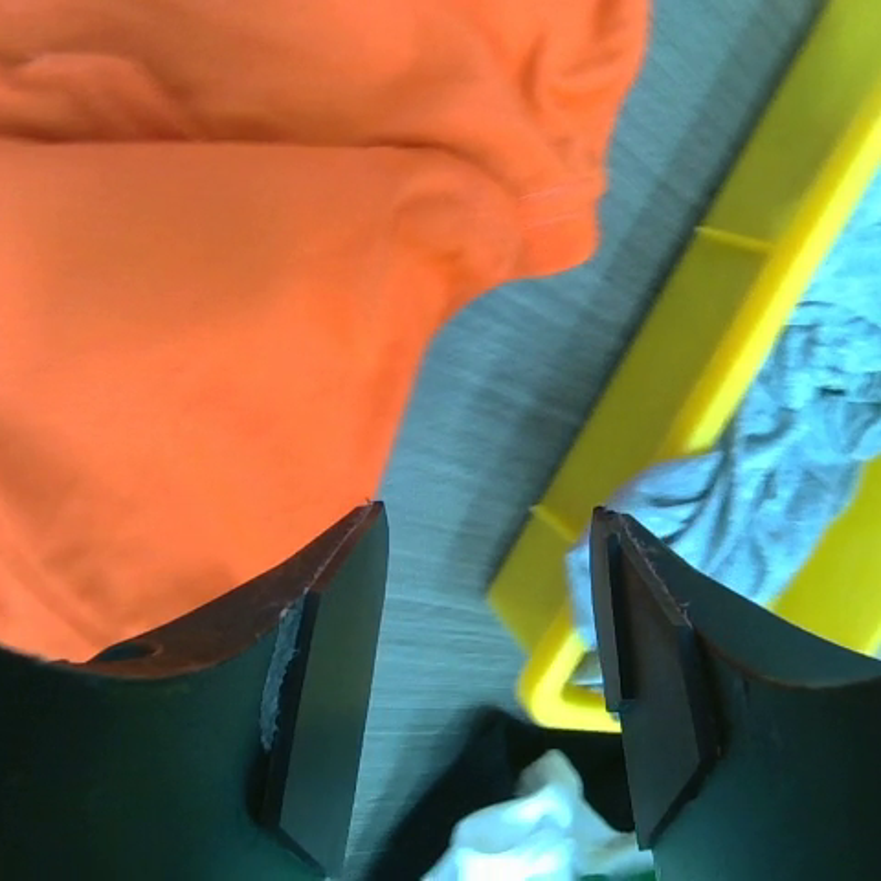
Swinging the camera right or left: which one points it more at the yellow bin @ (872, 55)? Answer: right
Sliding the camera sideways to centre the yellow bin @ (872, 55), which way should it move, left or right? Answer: right
